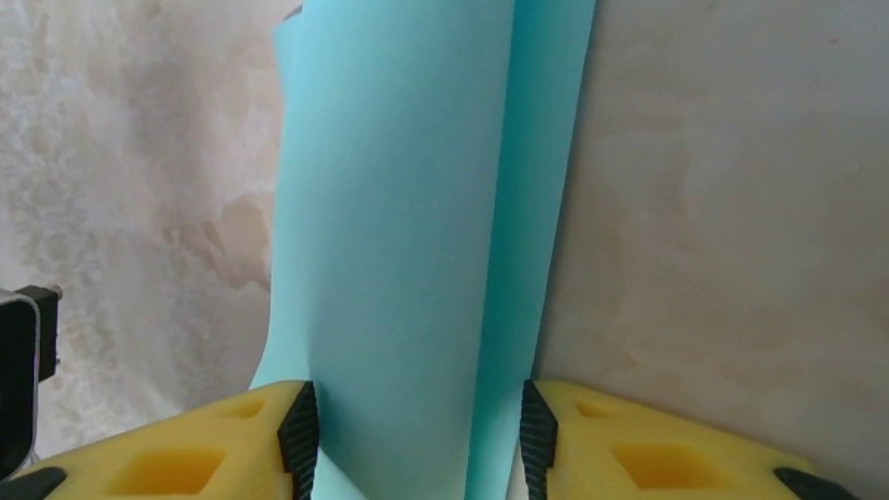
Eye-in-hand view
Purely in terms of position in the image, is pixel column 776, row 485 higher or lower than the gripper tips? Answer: lower
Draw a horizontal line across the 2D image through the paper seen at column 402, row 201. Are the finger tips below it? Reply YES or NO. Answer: YES
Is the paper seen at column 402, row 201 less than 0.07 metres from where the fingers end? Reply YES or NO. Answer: YES
